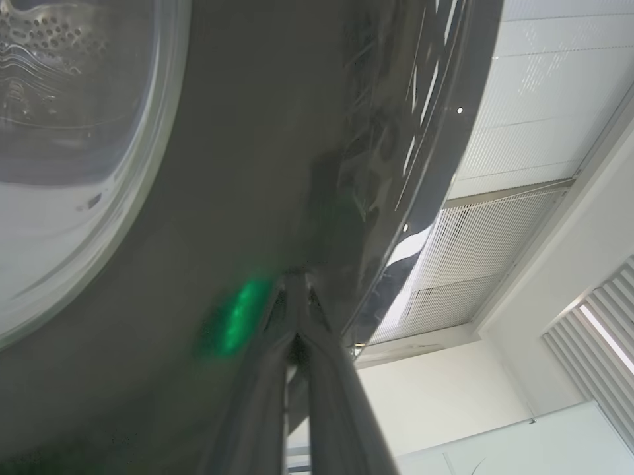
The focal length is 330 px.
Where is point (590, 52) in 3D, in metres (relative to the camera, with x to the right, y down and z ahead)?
(1.082, -0.732, 1.271)

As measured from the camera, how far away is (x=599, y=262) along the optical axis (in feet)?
5.992

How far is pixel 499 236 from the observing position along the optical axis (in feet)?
6.901

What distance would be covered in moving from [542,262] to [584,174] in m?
0.640

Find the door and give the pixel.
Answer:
[244, 164]

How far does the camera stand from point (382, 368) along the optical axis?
269.2cm

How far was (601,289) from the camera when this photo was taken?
6.066 ft

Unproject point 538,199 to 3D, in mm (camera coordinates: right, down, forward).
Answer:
(1271, -218, 1911)

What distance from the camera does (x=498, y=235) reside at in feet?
6.855

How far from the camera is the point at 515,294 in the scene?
2466mm

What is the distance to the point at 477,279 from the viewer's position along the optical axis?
7.999ft

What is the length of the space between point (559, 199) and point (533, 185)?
0.292 meters

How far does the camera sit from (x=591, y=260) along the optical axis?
187.1cm
